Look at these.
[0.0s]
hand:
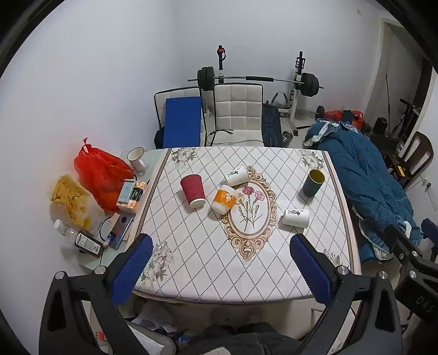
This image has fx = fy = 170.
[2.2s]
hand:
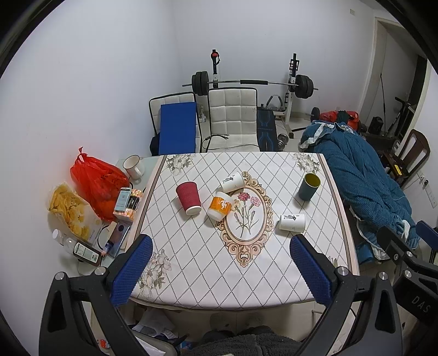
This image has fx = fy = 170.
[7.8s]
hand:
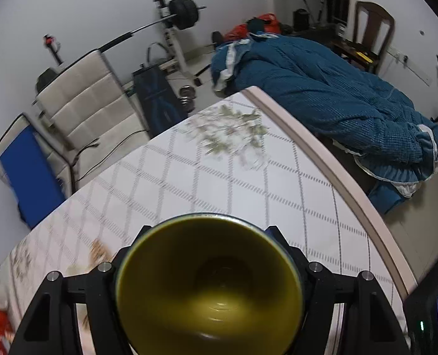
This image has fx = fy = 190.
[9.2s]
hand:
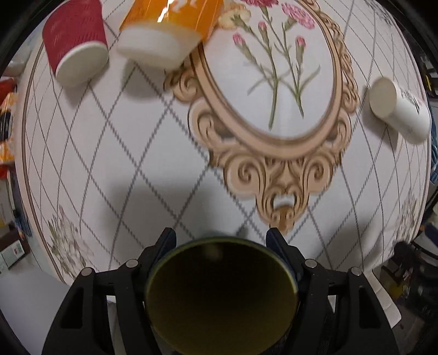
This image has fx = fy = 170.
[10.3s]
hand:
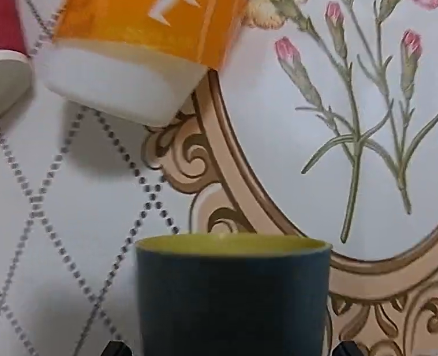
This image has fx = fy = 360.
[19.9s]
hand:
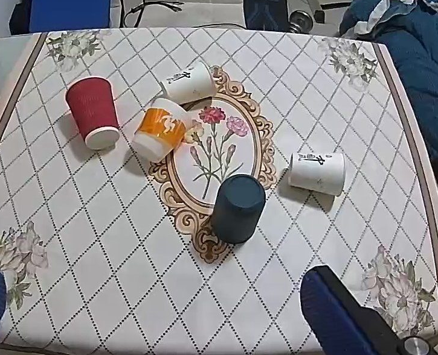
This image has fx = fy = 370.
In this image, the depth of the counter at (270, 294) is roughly 52.9 centimeters.
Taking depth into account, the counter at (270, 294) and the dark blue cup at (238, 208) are 15.1 centimeters apart.
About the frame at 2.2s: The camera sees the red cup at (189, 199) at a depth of 61.1 centimeters.
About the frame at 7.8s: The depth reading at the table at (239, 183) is 31.0 centimeters.
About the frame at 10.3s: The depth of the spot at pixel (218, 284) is 7.9 centimeters.
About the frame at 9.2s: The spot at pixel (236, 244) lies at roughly 7.1 centimeters from the camera.
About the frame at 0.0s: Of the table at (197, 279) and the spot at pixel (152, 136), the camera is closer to the table at (197, 279).
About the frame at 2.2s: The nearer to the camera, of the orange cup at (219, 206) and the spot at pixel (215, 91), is the orange cup at (219, 206).
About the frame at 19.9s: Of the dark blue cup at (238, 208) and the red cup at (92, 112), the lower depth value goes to the dark blue cup.
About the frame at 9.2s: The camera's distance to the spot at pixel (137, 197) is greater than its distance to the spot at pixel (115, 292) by 10.3 centimeters.
